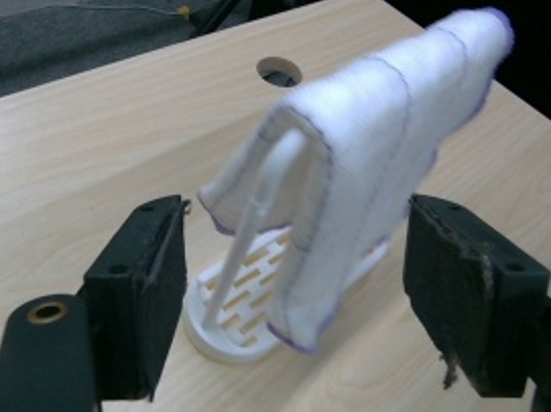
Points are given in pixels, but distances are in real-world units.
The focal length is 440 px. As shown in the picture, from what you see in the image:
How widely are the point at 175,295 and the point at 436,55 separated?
0.145 metres

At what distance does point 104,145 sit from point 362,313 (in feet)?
0.788

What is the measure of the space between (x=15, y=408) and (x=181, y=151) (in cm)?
33.3

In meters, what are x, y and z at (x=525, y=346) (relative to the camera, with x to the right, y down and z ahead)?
(0.040, 0.023, 0.073)

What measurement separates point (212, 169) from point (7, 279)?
16.8 centimetres

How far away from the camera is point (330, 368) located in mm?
292

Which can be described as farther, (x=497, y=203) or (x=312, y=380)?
(x=497, y=203)

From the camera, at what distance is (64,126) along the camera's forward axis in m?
0.354

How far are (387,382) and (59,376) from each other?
281 mm

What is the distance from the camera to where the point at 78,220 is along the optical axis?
30.9 cm

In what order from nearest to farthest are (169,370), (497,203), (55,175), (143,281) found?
1. (143,281)
2. (169,370)
3. (55,175)
4. (497,203)

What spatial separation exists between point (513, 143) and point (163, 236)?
0.501m

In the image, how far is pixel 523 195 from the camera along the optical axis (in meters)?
0.439

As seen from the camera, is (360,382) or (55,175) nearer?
(360,382)

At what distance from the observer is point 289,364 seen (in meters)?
0.287

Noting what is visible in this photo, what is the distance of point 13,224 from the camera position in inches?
11.64

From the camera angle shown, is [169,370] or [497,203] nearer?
[169,370]

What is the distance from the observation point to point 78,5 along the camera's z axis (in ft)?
4.804

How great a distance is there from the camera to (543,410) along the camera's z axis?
0.068 metres

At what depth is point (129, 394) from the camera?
0.069 m

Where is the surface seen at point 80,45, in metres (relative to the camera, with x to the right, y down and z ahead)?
(-0.614, -0.505, 1.353)

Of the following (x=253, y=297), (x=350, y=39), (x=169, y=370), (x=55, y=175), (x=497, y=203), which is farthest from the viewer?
(x=350, y=39)

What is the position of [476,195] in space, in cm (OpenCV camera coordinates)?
(19.1, -1.0, 42.3)
